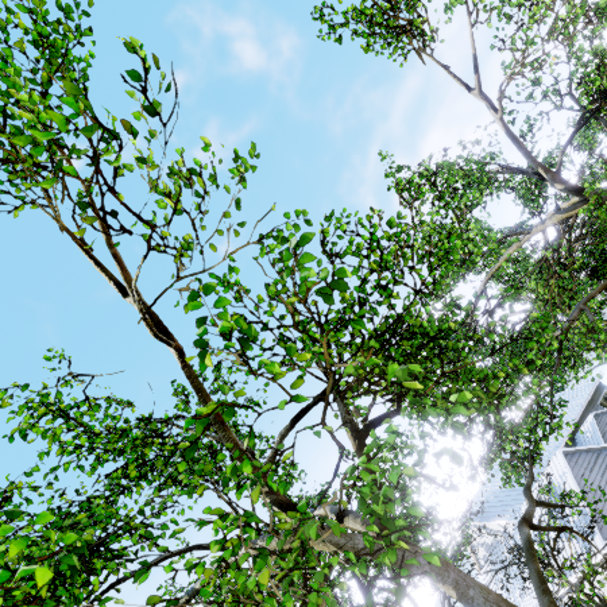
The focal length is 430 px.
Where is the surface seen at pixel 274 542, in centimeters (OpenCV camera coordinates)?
(-47, 412, 718)

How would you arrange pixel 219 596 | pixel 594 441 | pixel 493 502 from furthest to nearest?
pixel 493 502
pixel 594 441
pixel 219 596

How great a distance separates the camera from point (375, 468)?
3289 millimetres

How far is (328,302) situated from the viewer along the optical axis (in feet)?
9.58

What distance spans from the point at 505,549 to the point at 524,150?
26765mm

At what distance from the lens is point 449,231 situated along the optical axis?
8830 mm

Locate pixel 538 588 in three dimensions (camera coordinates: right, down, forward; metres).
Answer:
(3.42, 4.14, 5.72)

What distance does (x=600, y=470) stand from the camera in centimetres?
1966

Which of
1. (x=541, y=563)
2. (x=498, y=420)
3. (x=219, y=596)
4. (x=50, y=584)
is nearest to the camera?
(x=50, y=584)

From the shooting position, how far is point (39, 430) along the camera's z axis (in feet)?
21.2

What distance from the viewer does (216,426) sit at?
23.3 ft

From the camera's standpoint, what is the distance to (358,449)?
6.58 m

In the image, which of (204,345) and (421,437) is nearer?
(204,345)

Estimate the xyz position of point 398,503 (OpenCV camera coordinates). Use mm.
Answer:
(808, 1688, 3453)

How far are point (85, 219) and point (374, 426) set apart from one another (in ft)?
16.8

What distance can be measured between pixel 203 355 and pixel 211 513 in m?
1.45

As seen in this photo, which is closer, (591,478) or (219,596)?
(219,596)

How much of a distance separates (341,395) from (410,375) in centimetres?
128

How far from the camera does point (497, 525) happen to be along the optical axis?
2737cm

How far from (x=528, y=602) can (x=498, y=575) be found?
16.0 feet

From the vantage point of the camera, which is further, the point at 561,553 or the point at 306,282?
the point at 561,553

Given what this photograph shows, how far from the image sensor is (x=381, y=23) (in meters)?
10.9

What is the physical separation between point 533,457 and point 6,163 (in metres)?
12.1
